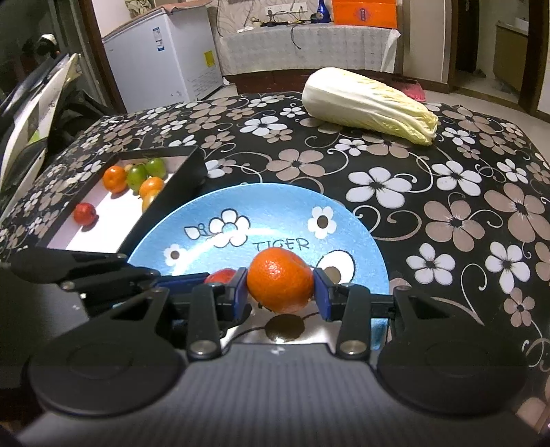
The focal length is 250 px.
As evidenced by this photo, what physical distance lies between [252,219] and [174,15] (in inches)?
74.58

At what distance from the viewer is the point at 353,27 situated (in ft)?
3.968

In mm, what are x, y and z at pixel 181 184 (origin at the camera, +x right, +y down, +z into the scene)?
(-108, -30, 267)

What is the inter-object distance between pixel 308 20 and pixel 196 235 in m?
2.006

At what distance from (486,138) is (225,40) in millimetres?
1782

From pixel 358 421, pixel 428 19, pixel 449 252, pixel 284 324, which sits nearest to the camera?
pixel 358 421

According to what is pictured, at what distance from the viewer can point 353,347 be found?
0.054 metres

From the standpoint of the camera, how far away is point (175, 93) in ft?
5.605

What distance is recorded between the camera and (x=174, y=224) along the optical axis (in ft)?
0.729

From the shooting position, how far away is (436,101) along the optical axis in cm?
146.9

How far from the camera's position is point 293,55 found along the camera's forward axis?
1.481 meters

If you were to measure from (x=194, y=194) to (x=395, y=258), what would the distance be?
22.8 centimetres

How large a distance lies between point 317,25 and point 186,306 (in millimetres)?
1793

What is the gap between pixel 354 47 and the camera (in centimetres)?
131.0

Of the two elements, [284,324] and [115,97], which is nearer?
[284,324]

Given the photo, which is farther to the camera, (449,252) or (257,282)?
(449,252)

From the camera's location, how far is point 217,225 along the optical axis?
0.772ft

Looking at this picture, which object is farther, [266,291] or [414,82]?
[414,82]

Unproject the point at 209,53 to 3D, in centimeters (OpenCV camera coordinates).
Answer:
(-58.8, -134.2, 181.9)

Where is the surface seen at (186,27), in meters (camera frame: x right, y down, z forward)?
(-0.696, -1.378, 1.455)

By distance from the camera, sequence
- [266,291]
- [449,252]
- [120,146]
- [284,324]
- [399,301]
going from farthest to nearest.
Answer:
1. [120,146]
2. [449,252]
3. [284,324]
4. [266,291]
5. [399,301]

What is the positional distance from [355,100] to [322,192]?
14.8 centimetres

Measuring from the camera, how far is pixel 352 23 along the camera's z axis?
122.9 centimetres
